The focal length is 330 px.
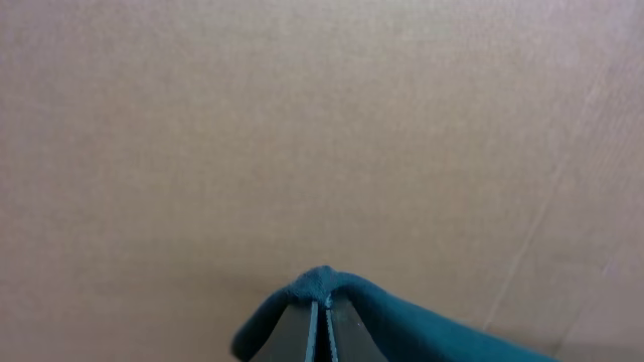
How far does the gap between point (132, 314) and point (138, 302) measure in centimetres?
1.7

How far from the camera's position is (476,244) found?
347 mm

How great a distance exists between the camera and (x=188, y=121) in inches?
9.96

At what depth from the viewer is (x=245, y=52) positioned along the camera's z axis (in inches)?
9.42

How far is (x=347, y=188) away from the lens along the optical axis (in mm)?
297

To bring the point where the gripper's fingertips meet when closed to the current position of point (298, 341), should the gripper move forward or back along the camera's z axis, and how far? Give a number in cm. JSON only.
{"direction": "back", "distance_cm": 3.5}

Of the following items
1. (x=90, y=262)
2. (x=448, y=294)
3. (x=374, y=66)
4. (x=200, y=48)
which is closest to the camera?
(x=200, y=48)

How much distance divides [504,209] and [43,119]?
0.411 meters

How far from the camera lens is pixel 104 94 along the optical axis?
0.237 metres

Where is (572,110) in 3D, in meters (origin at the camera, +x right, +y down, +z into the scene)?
(0.233, -0.067, 0.303)

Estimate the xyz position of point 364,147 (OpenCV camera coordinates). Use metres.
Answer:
(0.036, -0.030, 0.284)

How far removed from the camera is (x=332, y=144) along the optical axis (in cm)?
27.8

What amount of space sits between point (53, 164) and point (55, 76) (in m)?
0.068

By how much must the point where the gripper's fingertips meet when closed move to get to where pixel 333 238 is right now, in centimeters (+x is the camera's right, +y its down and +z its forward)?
(1.1, 2.1, 22.1)

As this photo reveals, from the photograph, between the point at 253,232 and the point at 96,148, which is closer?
the point at 96,148

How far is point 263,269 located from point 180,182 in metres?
0.115

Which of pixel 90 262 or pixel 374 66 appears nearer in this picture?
pixel 374 66

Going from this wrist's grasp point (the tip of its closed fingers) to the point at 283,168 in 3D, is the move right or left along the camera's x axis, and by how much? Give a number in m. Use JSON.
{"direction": "left", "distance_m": 0.033}

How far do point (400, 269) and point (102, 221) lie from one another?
28.5 cm

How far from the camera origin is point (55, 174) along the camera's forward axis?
255mm

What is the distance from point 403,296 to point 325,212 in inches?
5.59

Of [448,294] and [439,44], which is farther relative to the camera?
[448,294]

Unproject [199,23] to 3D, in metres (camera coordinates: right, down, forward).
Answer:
(-0.087, -0.111, 0.228)

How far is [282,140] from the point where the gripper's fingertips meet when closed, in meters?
0.191

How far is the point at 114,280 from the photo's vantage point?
11.90 inches

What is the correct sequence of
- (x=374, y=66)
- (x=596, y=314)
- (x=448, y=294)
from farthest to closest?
(x=596, y=314) → (x=448, y=294) → (x=374, y=66)

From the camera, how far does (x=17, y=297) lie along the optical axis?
29.7cm
